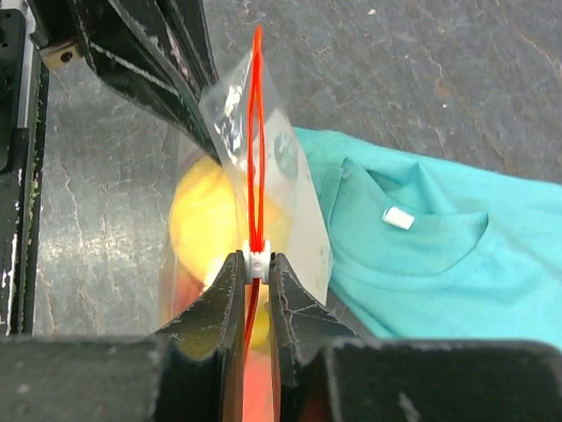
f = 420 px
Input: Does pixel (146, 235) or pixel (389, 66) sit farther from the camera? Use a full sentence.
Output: Of pixel (146, 235) and pixel (389, 66), the more distant from the viewpoint is pixel (389, 66).
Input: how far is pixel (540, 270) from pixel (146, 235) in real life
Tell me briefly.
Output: The estimated distance from pixel (540, 270) to pixel (146, 235) is 37.1 centimeters.
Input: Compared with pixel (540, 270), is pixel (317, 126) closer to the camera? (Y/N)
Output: N
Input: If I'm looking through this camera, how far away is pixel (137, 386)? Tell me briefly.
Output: Pixel (137, 386) lies at roughly 3.1 centimeters from the camera.
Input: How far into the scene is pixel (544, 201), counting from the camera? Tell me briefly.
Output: Judging by eye, pixel (544, 201) is 44.0 centimeters from the camera.
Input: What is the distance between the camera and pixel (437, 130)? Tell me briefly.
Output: Pixel (437, 130) sits 46.1 centimeters from the camera.
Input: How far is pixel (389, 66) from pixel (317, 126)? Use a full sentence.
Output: Pixel (317, 126) lies at a distance from pixel (389, 66) of about 11.5 centimeters.
